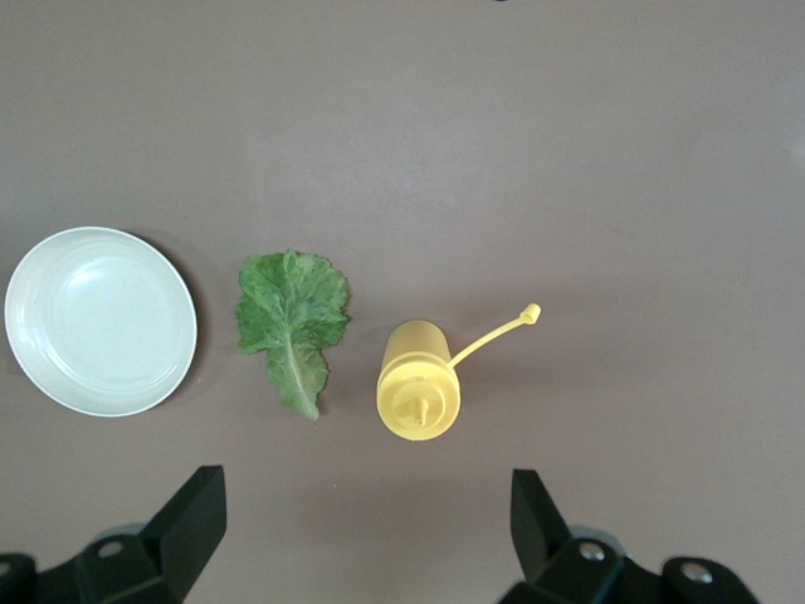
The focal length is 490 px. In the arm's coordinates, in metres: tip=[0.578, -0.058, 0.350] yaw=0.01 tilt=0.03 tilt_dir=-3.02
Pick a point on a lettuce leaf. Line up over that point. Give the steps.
Lettuce leaf: at (289, 313)
Going straight down, the gripper lands at: (400, 322)
Error right in the picture ≈ -0.113 m
Error up in the picture ≈ 0.010 m
Picture right, in the arm's axes = (cos(yaw), sin(yaw)) = (cos(0.01), sin(0.01)) = (1.000, 0.010)
Picture up, in the arm's axes = (-sin(yaw), cos(yaw)) = (-0.010, 1.000)
Move = error right × picture right + error up × picture up = -0.113 × (1.000, 0.010) + 0.010 × (-0.010, 1.000) = (-0.113, 0.009) m
Goal = tip + move = (0.578, -0.058) + (-0.113, 0.009) = (0.465, -0.049) m
Distance to move = √((-0.113)² + 0.009²) = 0.113 m
Lined up before moving (within 0.02 m)? 0.113 ≥ 0.02, so no
